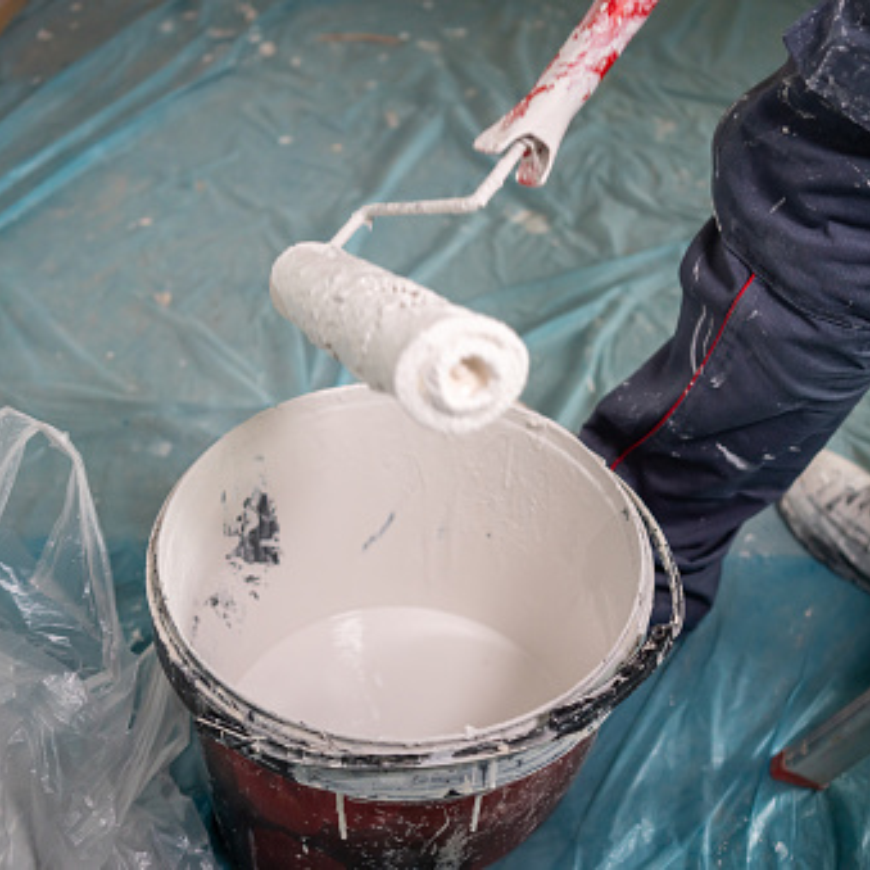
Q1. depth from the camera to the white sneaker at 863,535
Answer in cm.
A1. 149 centimetres

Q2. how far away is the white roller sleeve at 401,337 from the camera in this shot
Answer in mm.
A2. 939 millimetres

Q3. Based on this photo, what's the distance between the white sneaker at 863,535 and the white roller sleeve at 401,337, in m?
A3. 0.69 metres

